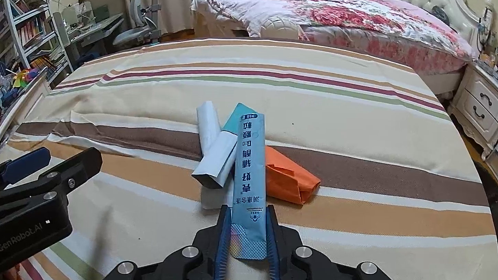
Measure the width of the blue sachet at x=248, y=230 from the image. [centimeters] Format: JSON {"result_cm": 1.8}
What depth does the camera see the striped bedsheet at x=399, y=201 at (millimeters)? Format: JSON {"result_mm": 125}
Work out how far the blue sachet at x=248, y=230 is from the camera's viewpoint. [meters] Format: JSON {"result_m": 0.112}
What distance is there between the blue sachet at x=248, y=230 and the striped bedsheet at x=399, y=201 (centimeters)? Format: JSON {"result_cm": 11.2}
